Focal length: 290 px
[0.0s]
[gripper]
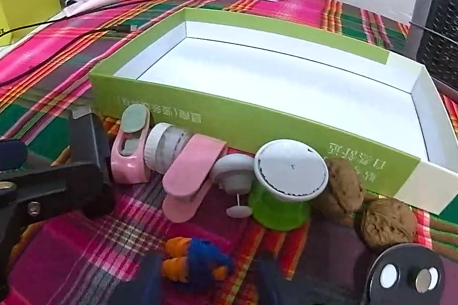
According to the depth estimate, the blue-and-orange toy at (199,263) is 110 millimetres from the camera.
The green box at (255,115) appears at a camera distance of 145 millimetres.
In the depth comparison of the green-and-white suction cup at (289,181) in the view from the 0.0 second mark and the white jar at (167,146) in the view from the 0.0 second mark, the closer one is the green-and-white suction cup.
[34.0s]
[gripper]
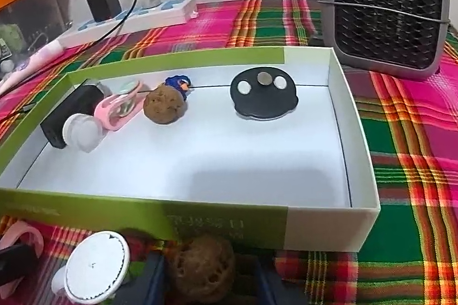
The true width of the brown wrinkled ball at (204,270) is 26 millimetres.
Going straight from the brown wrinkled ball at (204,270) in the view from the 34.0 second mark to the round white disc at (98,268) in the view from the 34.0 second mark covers 42 millimetres.
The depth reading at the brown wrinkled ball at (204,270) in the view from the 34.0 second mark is 104 millimetres.
